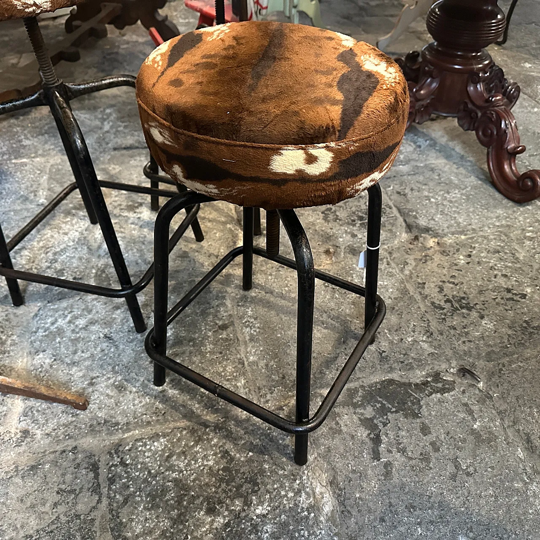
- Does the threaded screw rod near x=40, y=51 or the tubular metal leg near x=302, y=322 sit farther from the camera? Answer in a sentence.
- The threaded screw rod sits farther back.
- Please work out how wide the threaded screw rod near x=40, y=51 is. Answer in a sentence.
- That'd be about 2.2 centimetres.
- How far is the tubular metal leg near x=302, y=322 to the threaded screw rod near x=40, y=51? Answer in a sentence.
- I get 65.0 centimetres.
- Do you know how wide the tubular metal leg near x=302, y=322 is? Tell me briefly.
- roughly 2.2 centimetres
